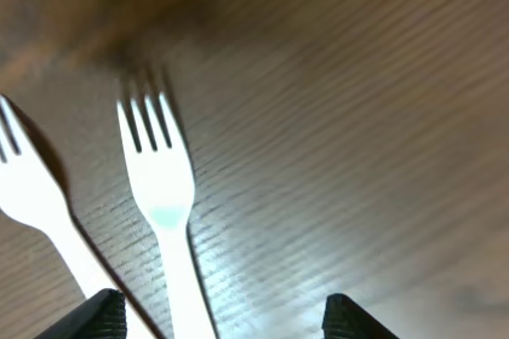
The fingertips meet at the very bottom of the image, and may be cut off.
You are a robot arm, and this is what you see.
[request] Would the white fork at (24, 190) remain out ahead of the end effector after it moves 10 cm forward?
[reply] No.
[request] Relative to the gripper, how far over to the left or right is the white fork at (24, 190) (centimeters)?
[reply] Left: 8.2 cm.
